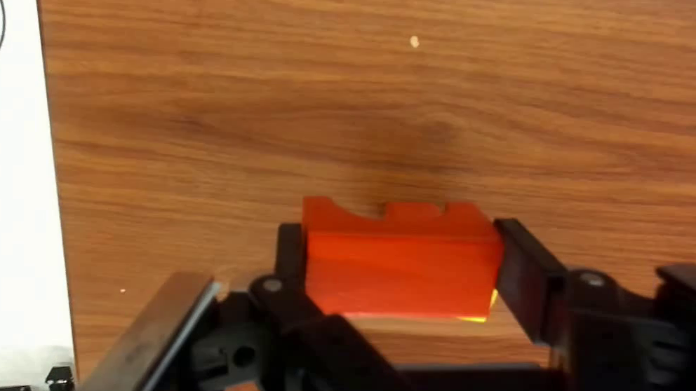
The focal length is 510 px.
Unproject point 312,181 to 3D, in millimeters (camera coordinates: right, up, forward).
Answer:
(-20, 8, 289)

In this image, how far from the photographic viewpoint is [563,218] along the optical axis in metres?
0.310

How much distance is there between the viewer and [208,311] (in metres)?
0.114

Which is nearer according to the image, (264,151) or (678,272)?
(678,272)

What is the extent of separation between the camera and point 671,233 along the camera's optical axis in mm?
319

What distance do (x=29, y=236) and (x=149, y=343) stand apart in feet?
4.077

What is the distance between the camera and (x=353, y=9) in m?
0.253

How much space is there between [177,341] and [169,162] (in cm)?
19.6

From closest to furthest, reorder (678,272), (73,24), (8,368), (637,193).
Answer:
1. (678,272)
2. (73,24)
3. (637,193)
4. (8,368)

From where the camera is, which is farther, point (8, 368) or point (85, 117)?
point (8, 368)

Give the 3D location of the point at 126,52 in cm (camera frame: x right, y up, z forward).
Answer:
(-11.2, 7.2, 25.3)

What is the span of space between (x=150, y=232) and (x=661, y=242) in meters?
0.304

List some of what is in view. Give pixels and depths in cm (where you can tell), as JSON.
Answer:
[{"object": "arch-shaped orange block", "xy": [404, 273], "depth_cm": 15.7}, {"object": "yellow block", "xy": [476, 319]}]

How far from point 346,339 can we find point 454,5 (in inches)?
8.19

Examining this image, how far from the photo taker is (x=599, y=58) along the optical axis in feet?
0.890

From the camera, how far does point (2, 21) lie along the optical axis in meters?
0.944

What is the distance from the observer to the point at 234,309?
0.121 meters

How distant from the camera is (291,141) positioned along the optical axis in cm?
27.8
